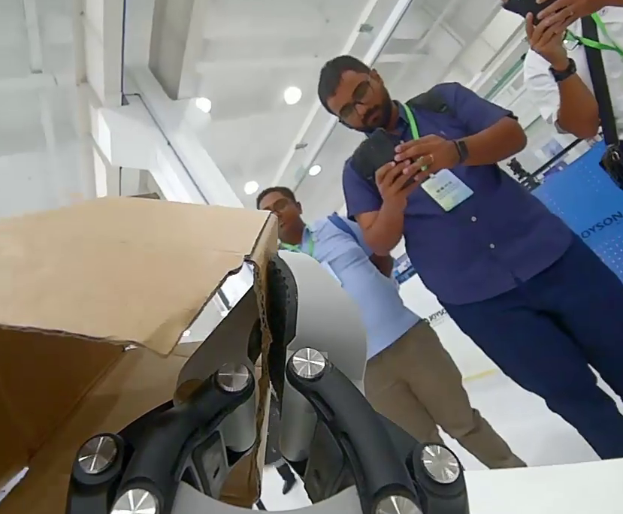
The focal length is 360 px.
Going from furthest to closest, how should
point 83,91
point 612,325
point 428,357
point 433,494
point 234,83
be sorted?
point 234,83
point 83,91
point 428,357
point 612,325
point 433,494

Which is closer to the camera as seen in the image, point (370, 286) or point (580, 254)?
point (580, 254)

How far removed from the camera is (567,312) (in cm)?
104.5

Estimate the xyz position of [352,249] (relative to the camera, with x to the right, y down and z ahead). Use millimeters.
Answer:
(134, -19, 1367)

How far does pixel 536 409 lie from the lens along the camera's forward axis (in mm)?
2091

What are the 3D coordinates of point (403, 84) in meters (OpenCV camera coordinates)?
(1.177, -2.280, 4.927)

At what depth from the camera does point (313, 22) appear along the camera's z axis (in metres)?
3.913

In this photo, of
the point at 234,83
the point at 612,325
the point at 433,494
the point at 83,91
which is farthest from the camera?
the point at 234,83

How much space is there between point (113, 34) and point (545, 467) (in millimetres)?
3531

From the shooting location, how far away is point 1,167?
3333 mm

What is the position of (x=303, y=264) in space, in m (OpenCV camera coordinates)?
(-0.005, 0.003, 0.120)

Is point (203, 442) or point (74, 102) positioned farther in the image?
point (74, 102)

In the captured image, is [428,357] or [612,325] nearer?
[612,325]

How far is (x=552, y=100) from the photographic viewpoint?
41.70 inches

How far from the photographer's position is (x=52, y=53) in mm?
2938

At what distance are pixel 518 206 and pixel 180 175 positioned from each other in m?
2.798

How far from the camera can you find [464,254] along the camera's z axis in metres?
1.091

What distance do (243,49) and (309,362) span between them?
422.2 centimetres

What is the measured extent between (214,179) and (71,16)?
1780 mm

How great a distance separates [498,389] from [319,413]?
3060 mm

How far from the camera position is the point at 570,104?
1.021 metres

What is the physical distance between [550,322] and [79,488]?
4.146ft

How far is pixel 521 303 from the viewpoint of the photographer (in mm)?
1066
